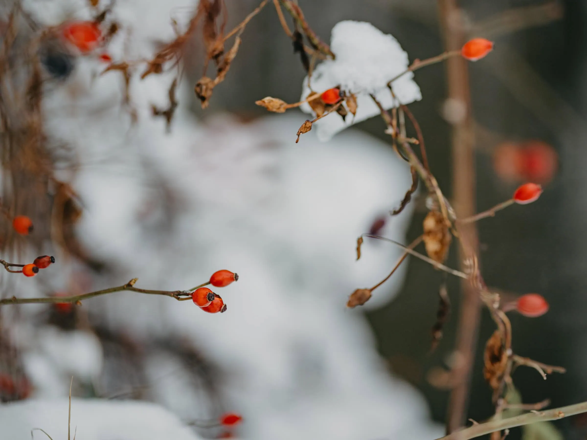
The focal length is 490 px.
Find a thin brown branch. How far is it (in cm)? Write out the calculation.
Pixel: (422, 257)
Endpoints: (364, 233), (468, 278)
Span in pixels = sqrt((468 - 364)**2 + (278 - 233)**2) = 113 px
Real span ~ 5.9 cm
Depth = focal length * real span / span in pixels = 490 * 5.9 / 113 = 25.6 cm
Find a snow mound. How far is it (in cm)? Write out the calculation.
Pixel: (361, 74)
Endpoints: (316, 128), (392, 36)
Span in pixels = sqrt((392 - 316)**2 + (128 - 36)**2) = 119 px
Real span ~ 6.7 cm
Depth = focal length * real span / span in pixels = 490 * 6.7 / 119 = 27.6 cm
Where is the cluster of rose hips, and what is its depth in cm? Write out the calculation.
Pixel: (210, 296)
Endpoints: (201, 308), (229, 270)
Span in pixels = sqrt((229 - 201)**2 + (308 - 270)**2) = 47 px
Real span ~ 2.3 cm
Depth = focal length * real span / span in pixels = 490 * 2.3 / 47 = 24.0 cm
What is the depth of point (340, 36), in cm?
27.9
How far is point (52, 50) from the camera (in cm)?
39.6
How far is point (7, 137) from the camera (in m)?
0.386
